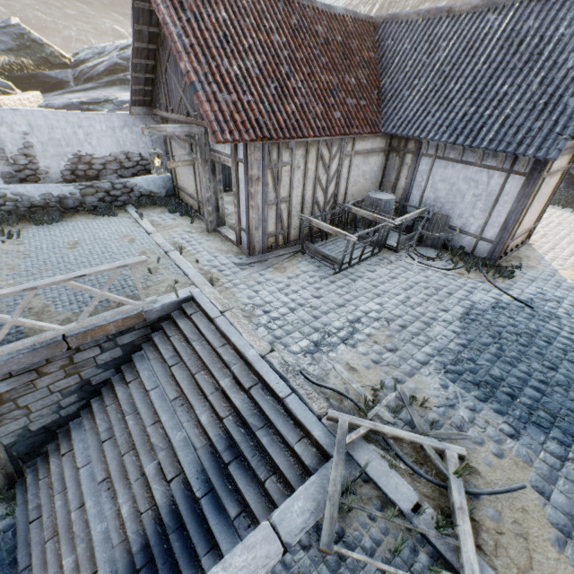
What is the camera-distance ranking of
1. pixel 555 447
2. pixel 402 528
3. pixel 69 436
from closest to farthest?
pixel 402 528 → pixel 555 447 → pixel 69 436

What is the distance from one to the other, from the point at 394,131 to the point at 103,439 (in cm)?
1024

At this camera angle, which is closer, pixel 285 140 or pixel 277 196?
pixel 285 140

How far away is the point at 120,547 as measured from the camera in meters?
4.40

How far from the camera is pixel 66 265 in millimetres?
7180

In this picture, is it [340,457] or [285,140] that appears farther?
[285,140]

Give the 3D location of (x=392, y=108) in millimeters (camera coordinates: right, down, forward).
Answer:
(3107, -5248, 8461)

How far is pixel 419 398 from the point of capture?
177 inches

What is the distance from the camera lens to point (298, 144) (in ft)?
23.1

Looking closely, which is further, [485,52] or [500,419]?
[485,52]

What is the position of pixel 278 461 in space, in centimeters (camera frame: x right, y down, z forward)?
(-12, 241, 397)

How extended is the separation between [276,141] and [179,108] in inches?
135

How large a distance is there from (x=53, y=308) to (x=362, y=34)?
11832 mm

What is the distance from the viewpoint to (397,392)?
15.0ft

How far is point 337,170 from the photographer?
827 cm

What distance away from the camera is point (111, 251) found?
7.84 meters

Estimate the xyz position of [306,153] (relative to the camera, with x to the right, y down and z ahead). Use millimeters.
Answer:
(491, -3388, 7301)

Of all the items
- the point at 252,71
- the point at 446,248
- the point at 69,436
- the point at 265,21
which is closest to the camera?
the point at 69,436

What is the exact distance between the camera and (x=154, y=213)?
33.5 feet

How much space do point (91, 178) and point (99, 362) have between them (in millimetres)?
7447

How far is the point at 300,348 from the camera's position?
17.2 ft

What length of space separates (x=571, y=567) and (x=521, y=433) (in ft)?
4.80

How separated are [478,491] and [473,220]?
712 cm
